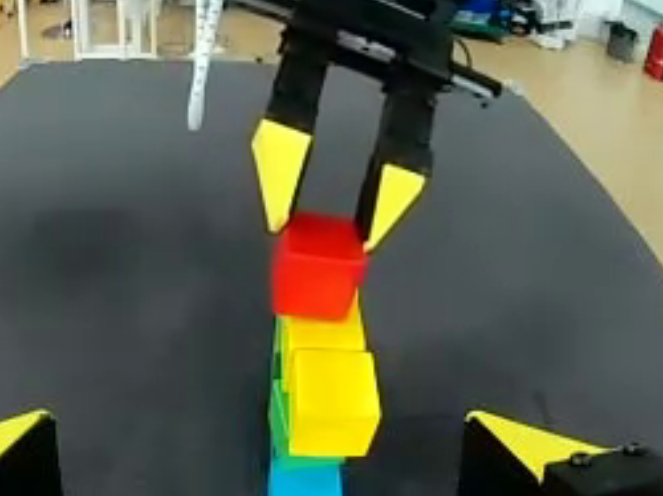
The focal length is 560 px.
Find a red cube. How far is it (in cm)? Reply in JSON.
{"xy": [316, 263], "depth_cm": 20.8}
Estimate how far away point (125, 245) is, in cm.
39.4
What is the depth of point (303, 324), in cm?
22.1
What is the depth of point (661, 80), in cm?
360.1
